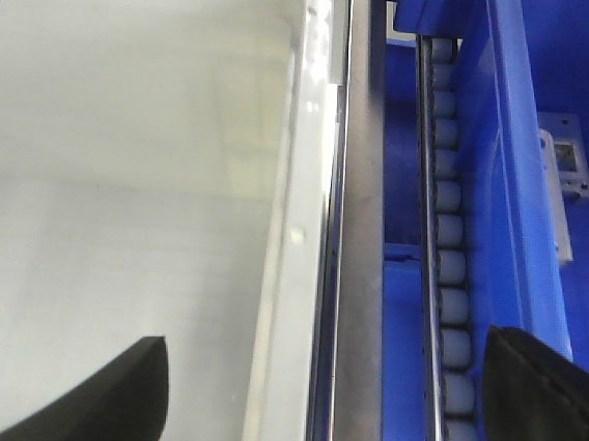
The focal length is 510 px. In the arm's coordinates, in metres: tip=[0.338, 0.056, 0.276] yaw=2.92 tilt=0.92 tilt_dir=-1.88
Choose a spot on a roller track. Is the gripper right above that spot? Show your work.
Roller track: pixel (448, 349)
Spot straight below the gripper: (305, 415)
Error right in the picture ~ 0.134 m
Error up in the picture ~ 0.099 m
Picture right, in the arm's axes = (cos(yaw), sin(yaw)) = (cos(2.92), sin(2.92)) = (-0.976, 0.220)
Picture up, in the arm's axes = (-sin(yaw), cos(yaw)) = (-0.220, -0.976)
Move = error right * picture right + error up * picture up = 0.134 * (-0.976, 0.220) + 0.099 * (-0.220, -0.976) = (-0.153, -0.067) m
Target = tip + move = (0.338, 0.056) + (-0.153, -0.067) = (0.185, -0.011) m
Length of the move = sqrt((-0.153)**2 + (-0.067)**2) = 0.167 m
Lined up (within 0.02 m)? 0.167 >= 0.02, so no
